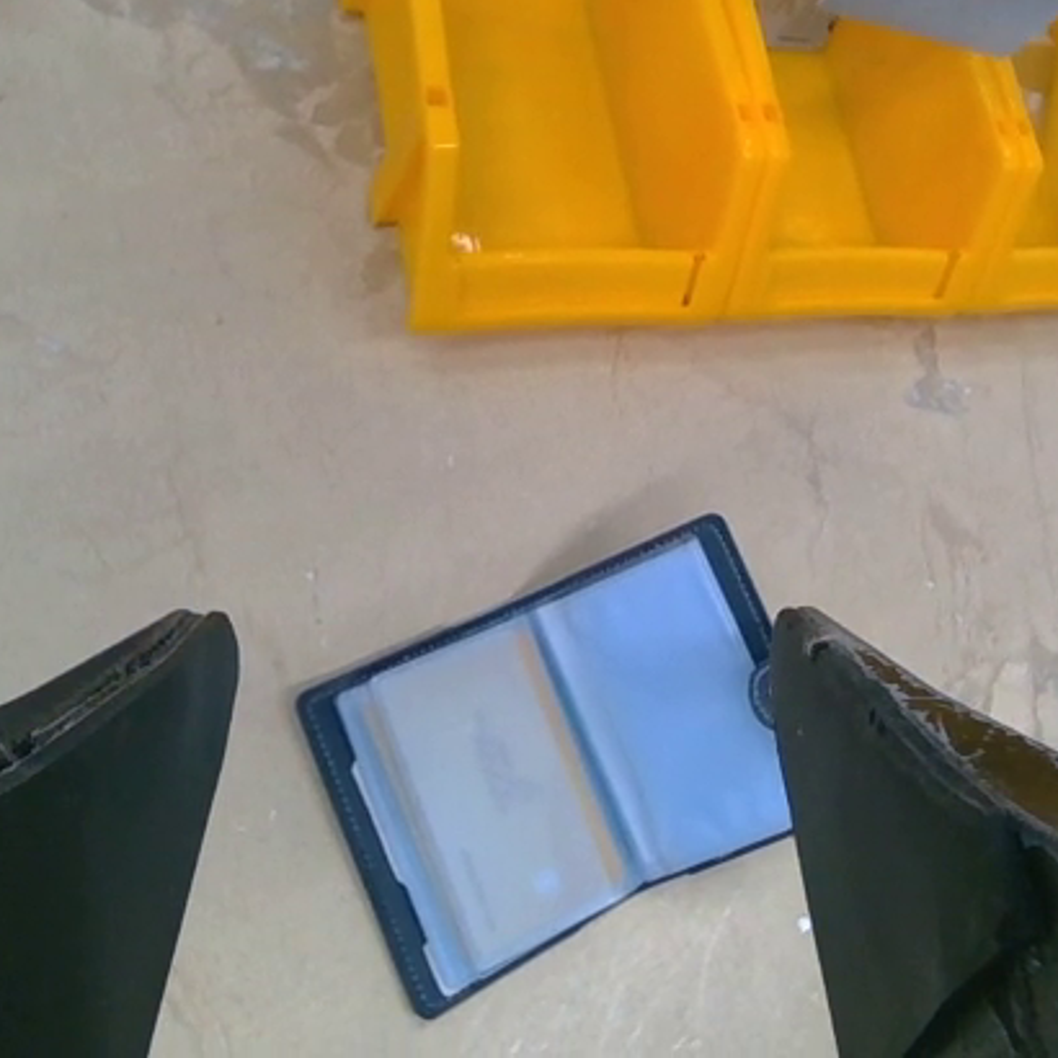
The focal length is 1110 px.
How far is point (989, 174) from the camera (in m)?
0.433
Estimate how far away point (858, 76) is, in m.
0.497
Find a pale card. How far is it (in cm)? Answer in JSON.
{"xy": [491, 780], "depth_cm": 34.8}
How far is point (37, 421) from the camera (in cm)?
33.8
